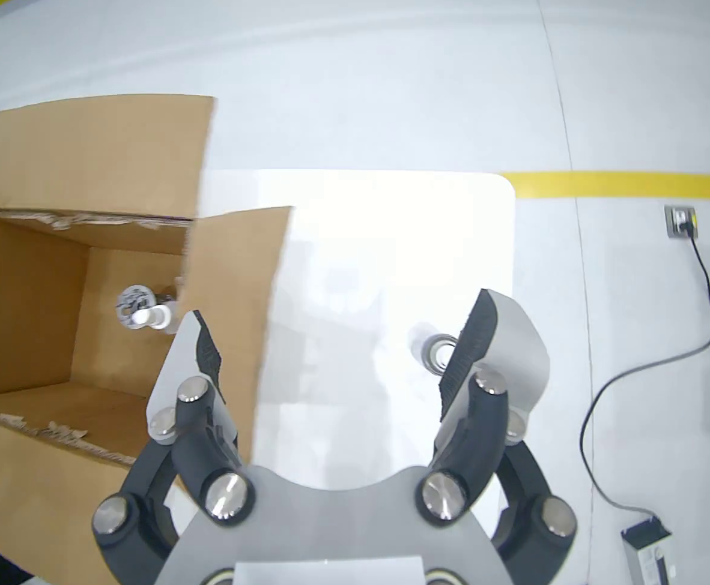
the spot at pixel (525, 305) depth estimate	929 millimeters
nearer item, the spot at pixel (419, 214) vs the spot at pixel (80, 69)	the spot at pixel (419, 214)
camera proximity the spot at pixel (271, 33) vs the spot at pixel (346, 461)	the spot at pixel (346, 461)
